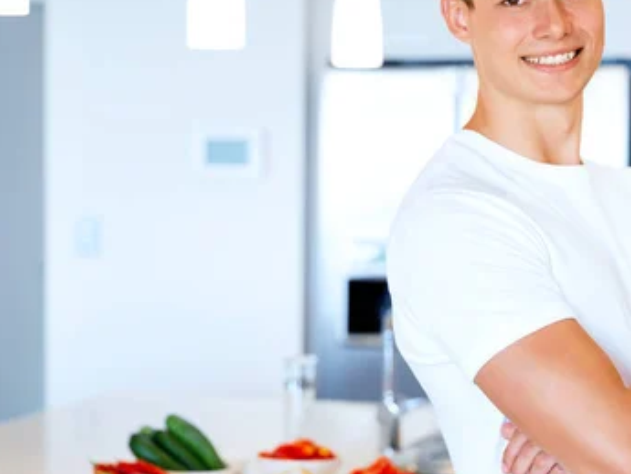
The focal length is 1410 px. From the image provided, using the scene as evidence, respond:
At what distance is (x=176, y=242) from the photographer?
470 cm

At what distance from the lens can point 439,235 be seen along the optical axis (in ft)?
4.49

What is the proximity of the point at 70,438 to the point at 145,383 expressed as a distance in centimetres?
163

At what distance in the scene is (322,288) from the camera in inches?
181

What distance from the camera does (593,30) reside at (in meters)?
1.51

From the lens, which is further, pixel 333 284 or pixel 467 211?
pixel 333 284

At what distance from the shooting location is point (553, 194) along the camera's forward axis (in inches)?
58.8

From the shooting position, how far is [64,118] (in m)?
4.76

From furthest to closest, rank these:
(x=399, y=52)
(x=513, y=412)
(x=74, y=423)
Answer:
1. (x=399, y=52)
2. (x=74, y=423)
3. (x=513, y=412)

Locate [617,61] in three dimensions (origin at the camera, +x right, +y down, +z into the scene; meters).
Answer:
(0.94, -0.55, 4.40)

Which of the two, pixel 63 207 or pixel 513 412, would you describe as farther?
pixel 63 207

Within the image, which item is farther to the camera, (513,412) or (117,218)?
(117,218)

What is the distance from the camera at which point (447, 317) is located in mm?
1342

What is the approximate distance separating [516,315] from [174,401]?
2.57 meters

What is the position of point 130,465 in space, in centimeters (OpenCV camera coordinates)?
(-32, 39, 242)

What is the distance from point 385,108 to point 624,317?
3077 mm

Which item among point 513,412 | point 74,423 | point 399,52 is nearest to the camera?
point 513,412

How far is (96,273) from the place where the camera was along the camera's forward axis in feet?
15.6

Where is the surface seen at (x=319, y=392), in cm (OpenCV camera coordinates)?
(1, 50, 457)

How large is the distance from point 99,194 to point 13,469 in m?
2.06

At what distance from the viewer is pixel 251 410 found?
3.64 m

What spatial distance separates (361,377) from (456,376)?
313 centimetres

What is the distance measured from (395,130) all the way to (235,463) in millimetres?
1991
